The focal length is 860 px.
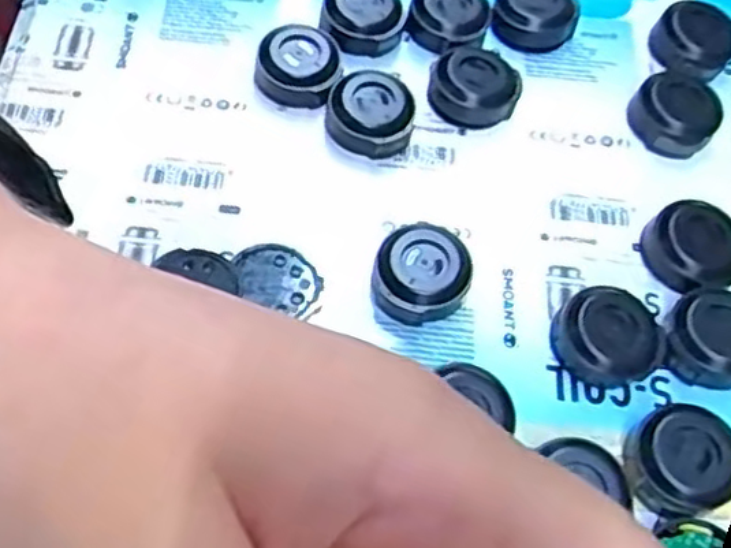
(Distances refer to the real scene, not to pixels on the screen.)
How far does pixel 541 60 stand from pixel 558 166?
0.151 ft

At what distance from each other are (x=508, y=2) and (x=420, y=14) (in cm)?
3.4

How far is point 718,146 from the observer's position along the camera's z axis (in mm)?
312

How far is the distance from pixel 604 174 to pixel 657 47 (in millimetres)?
65

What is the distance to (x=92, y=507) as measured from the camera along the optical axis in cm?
8.8

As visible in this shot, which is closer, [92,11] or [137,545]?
[137,545]

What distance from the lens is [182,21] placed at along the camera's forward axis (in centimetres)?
31.8

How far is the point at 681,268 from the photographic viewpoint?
0.911 feet

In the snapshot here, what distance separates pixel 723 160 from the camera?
312mm

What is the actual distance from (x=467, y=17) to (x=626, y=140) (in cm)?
7.3

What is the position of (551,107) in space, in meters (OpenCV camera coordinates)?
(0.067, -0.060, 0.318)

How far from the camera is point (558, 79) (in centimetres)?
32.9

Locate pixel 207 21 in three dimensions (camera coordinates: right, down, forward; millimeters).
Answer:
(-59, -95, 319)

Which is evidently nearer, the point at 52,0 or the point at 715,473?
the point at 715,473

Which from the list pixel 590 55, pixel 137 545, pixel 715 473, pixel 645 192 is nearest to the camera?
pixel 137 545

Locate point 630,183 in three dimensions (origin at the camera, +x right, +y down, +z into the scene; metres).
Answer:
(0.091, -0.031, 0.306)

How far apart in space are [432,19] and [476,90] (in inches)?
1.44

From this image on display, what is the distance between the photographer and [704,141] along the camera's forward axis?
12.25 inches

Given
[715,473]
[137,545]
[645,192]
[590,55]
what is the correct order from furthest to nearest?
[590,55]
[645,192]
[715,473]
[137,545]

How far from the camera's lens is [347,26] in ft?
1.027

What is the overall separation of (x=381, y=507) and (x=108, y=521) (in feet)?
0.100

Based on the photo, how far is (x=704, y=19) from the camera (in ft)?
1.087
